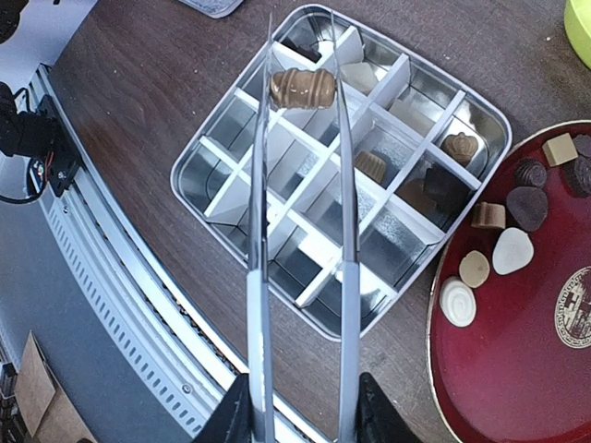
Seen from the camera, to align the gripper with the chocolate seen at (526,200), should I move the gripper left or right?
right
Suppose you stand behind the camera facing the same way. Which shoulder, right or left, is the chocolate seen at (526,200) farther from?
left
